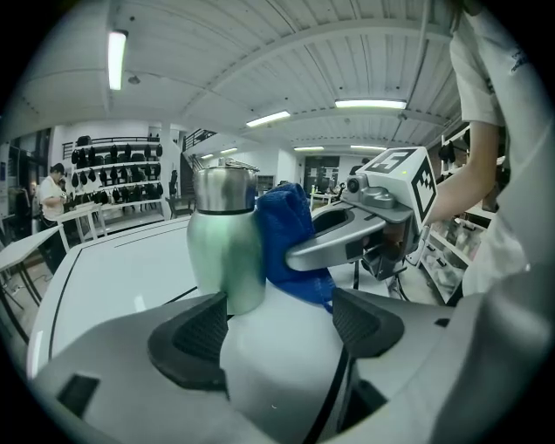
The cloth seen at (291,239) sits 12.9 centimeters from the camera.
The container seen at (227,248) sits 10.0 centimeters from the camera.
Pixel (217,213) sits 10.0 centimeters from the camera.
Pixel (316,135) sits 399.7 centimeters from the camera.
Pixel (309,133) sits 387.1 centimeters from the camera.
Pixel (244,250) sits 10.7 centimeters from the camera.
